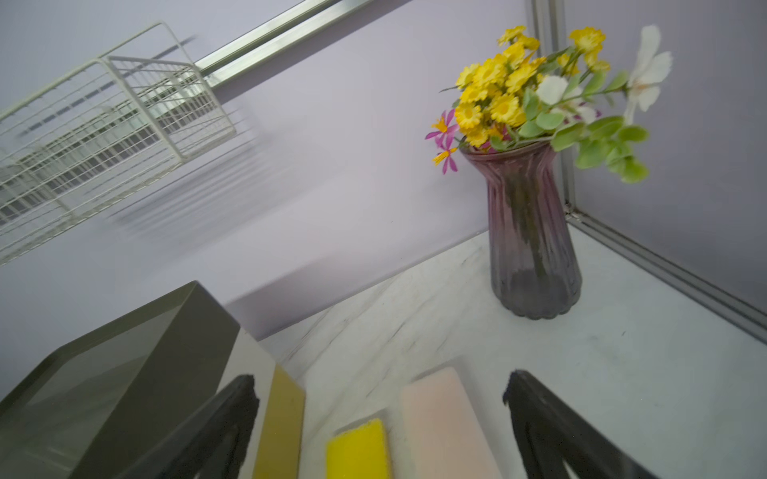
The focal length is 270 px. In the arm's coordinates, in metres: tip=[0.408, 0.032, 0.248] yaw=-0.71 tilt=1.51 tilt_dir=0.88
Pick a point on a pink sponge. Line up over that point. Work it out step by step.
Pink sponge: pixel (444, 423)
Going straight down, the gripper lands: below the picture
Error right in the picture ~ -0.024 m
Error up in the picture ~ 0.088 m
Picture right, in the arm's axes = (cos(yaw), sin(yaw)) = (cos(-0.71), sin(-0.71)) = (0.758, -0.652)
Picture up, in the arm's axes = (-sin(yaw), cos(yaw)) = (0.652, 0.758)
Move = error right * picture right + error up * picture up = -0.024 * (0.758, -0.652) + 0.088 * (0.652, 0.758) = (0.039, 0.082) m
New position = tip + move = (0.408, 0.032) + (0.039, 0.082) = (0.447, 0.114) m
Length of the move = sqrt(0.039**2 + 0.082**2) = 0.091 m
Lined up to begin with (within 0.02 m)? 0.091 >= 0.02, so no
